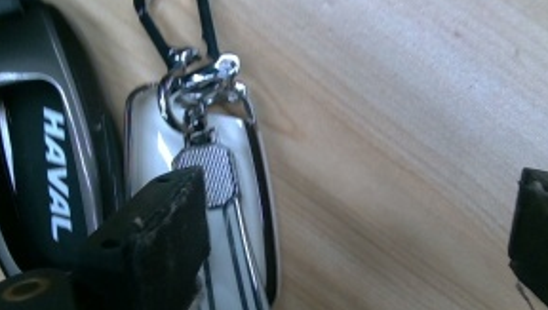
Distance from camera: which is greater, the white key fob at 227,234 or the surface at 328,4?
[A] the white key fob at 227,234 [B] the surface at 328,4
B
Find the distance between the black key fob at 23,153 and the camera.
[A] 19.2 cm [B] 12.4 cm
B
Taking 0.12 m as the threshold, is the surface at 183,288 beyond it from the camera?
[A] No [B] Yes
A
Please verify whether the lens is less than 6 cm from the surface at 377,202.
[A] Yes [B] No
B
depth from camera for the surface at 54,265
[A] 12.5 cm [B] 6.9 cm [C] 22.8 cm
A
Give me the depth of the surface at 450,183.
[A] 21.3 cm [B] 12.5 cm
B
